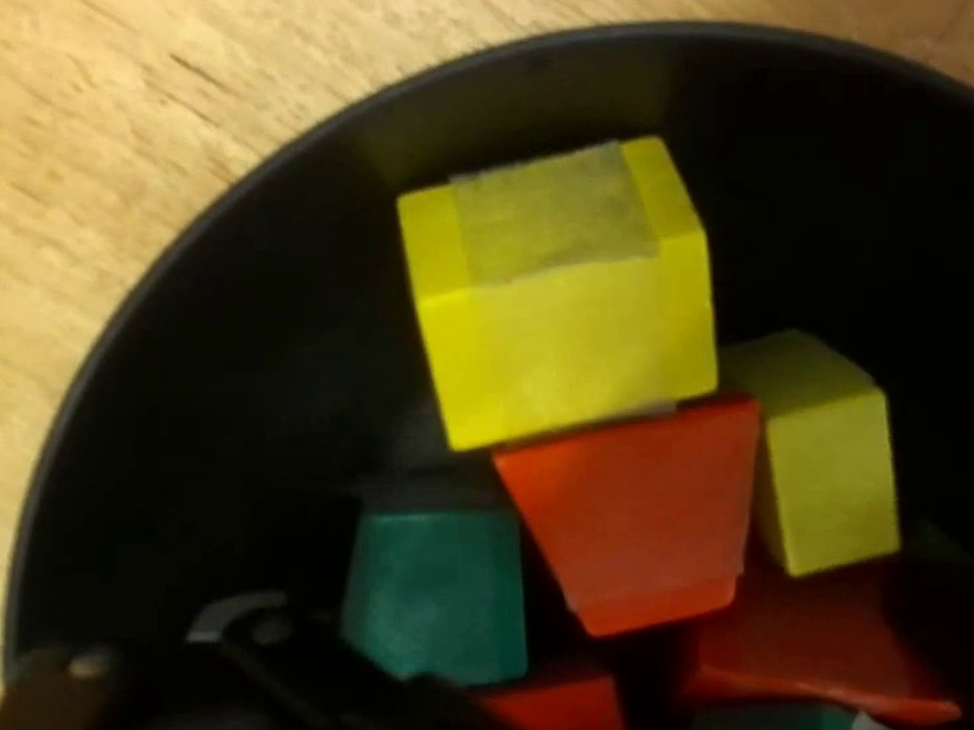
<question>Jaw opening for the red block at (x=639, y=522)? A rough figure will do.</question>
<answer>0.03 m</answer>
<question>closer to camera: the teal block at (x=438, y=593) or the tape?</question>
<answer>the tape</answer>
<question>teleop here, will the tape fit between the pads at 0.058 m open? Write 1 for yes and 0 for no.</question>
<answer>1</answer>
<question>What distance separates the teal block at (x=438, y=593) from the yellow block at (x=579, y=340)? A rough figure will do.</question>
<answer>0.05 m</answer>
